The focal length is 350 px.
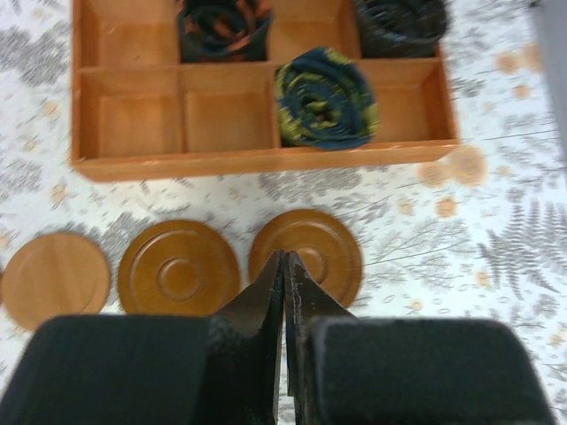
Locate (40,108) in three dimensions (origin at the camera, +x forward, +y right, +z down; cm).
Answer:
(33.3, -23.9, -10.5)

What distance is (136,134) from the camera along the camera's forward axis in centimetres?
33.5

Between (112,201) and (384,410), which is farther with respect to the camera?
(112,201)

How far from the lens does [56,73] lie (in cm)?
34.0

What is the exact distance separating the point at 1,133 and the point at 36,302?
0.165 m

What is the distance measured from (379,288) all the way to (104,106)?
0.322 meters

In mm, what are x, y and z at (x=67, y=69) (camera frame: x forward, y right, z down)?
(342, -218, -147)

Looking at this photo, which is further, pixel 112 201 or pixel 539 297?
pixel 539 297

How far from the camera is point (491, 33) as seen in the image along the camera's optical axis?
40.5cm

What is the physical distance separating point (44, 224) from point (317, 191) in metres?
0.257

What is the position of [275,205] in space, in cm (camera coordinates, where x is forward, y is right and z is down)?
(34.1, -1.1, -1.1)

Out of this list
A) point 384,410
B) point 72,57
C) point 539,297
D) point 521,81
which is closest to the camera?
point 384,410

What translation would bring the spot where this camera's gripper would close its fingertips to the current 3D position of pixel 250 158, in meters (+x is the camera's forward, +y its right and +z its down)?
(0.151, -0.031, -0.069)

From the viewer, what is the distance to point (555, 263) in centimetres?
36.3

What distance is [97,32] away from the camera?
1.116 feet

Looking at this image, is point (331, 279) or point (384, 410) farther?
point (331, 279)

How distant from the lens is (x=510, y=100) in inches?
15.42

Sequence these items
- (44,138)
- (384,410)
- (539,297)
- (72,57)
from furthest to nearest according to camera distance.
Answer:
(539,297), (44,138), (72,57), (384,410)

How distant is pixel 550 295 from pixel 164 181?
1.343ft

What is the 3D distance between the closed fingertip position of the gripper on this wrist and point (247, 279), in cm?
18.3

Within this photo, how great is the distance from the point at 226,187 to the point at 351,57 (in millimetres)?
176

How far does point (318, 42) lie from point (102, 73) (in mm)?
218

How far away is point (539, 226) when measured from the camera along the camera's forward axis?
36.8 centimetres

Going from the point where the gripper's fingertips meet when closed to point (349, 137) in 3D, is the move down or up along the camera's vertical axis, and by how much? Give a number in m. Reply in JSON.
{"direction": "up", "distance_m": 0.089}

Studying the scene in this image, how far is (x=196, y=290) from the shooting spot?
31.2cm

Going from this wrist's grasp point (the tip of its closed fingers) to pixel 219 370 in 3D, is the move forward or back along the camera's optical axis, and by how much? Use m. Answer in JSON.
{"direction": "back", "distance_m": 0.118}

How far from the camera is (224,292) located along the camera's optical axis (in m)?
0.313
